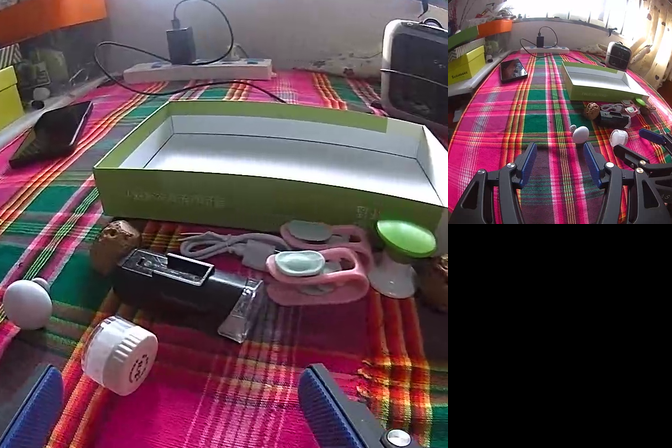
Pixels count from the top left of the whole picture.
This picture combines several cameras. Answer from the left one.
- Which is further into the scene, the walnut @ (x=447, y=283) or the white round jar @ (x=119, y=355)?
- the walnut
- Need depth of the small heater @ (x=429, y=72) from the camera. No need to be exact.
- about 31 cm
- For this image, determine the depth of the white ball knob @ (x=27, y=305). No need to be exact.
- about 13 cm
